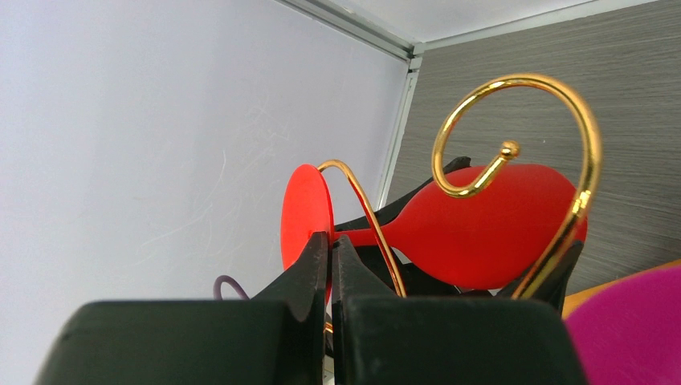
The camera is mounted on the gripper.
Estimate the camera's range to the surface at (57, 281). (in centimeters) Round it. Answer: 51 centimeters
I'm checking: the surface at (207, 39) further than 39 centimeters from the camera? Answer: yes
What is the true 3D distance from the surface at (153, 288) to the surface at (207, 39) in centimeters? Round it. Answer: 42 centimeters
